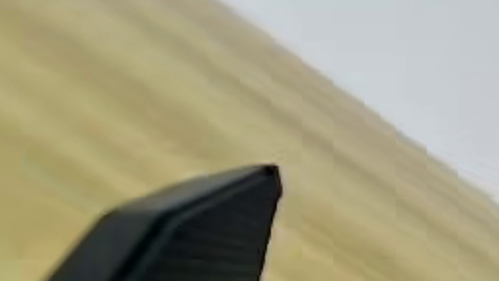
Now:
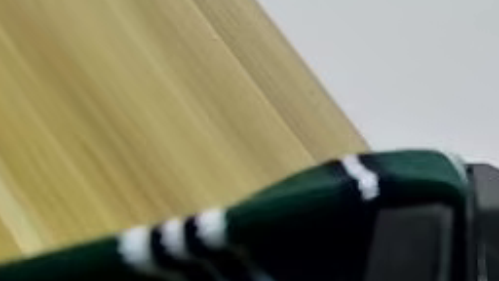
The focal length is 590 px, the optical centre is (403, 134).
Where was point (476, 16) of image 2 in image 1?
out of view
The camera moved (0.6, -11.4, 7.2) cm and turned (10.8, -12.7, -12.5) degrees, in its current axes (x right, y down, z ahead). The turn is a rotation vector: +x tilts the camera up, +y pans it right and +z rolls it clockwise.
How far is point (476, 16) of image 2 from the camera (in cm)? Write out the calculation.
In image 1: out of view, so can't triangulate
Estimated depth: about 53.3 cm
